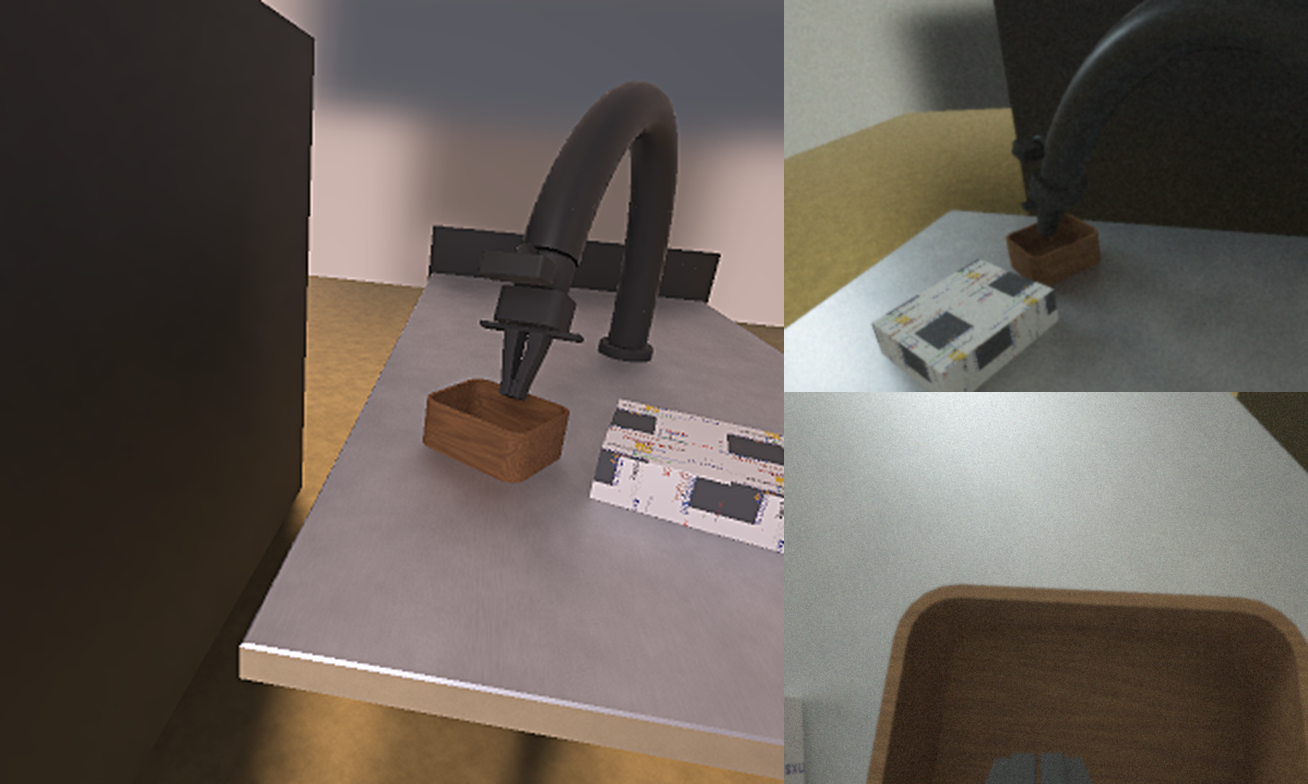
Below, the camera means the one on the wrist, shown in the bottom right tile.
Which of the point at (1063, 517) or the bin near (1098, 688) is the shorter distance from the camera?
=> the bin near (1098, 688)
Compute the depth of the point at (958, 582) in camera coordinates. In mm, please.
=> 199 mm
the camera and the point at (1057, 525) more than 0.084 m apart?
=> yes
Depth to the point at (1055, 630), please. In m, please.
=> 0.177 m
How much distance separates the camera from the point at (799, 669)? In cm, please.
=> 19.1 cm
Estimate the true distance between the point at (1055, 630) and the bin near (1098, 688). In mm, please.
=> 29 mm
